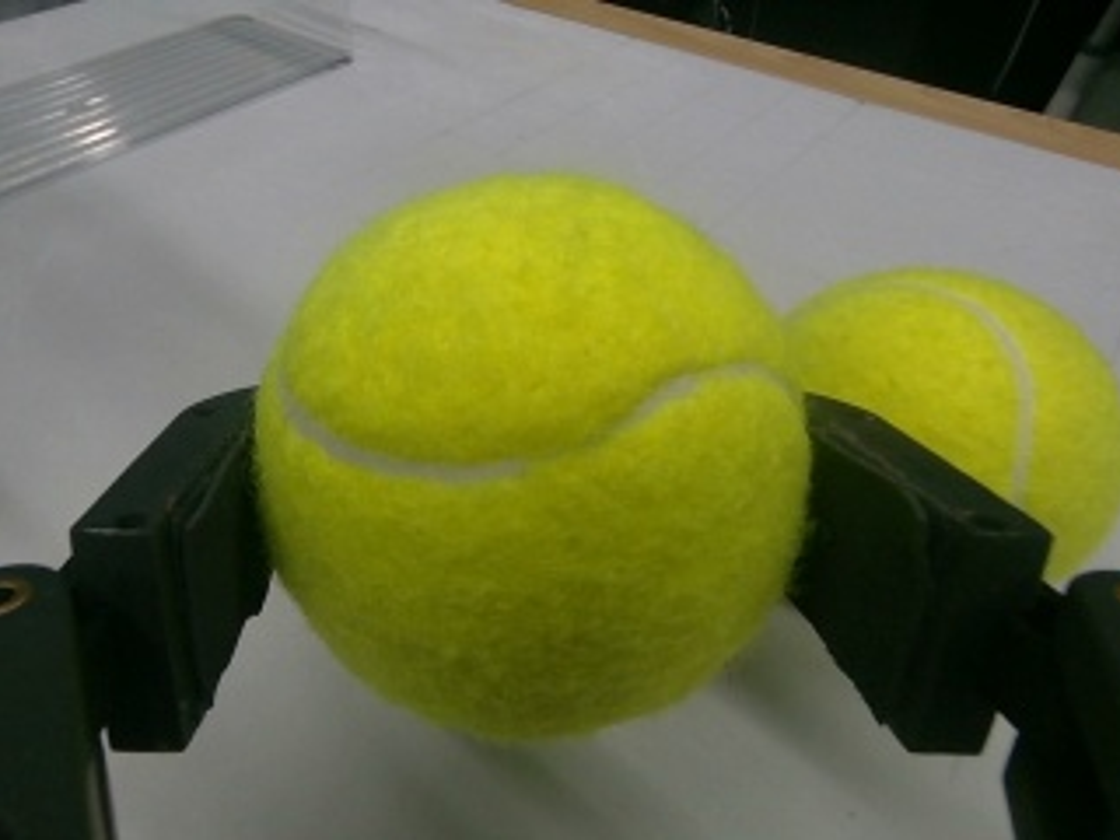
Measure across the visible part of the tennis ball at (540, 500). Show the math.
Real size: about 4.9 cm
Edges: (477, 183), (586, 729)
Size in pixels = sqrt((586 - 477)^2 + (729 - 183)^2) = 557 px
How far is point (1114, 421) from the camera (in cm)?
12.1
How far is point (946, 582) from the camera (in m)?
0.06
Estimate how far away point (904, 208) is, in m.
0.27
